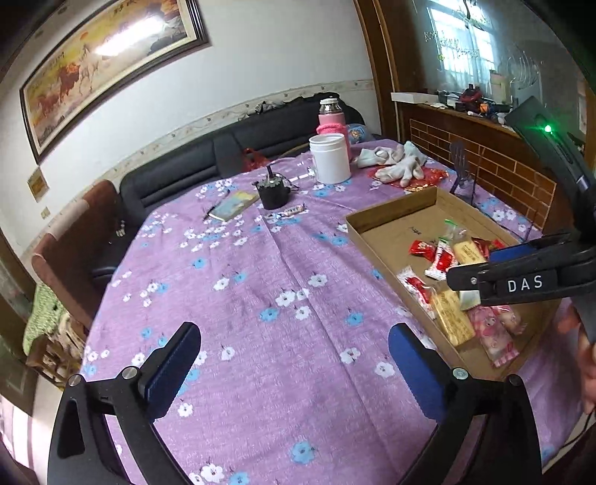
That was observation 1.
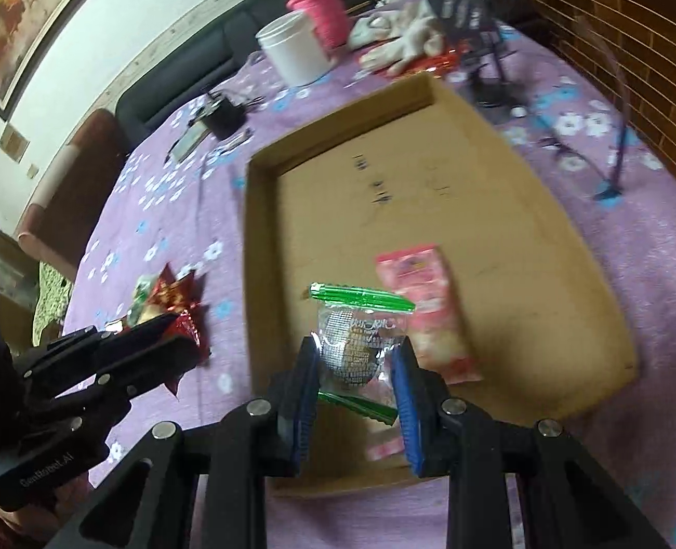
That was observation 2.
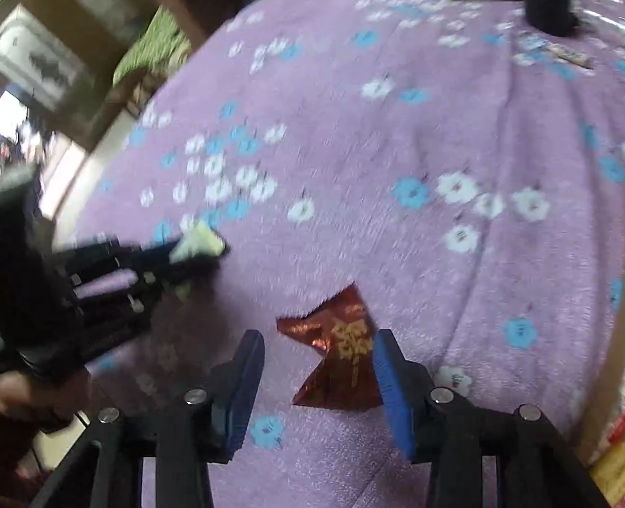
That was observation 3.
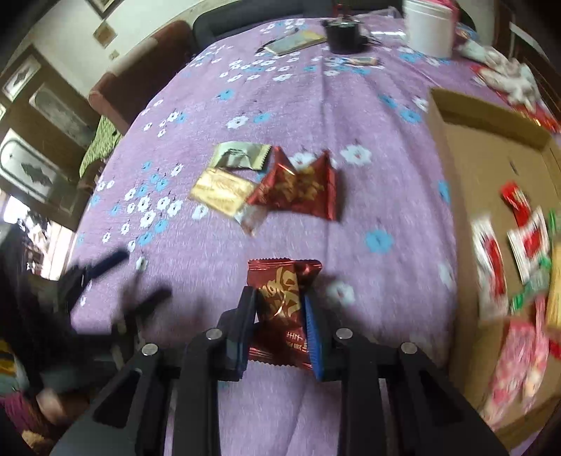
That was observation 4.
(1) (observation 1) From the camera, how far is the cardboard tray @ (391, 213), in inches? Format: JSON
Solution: {"answer_in": 13.8}
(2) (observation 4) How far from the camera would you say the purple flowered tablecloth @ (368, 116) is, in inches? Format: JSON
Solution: {"answer_in": 6.8}
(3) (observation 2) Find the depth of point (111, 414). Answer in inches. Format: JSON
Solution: {"answer_in": 3.7}
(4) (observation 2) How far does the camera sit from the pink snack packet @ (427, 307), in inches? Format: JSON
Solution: {"answer_in": 6.9}
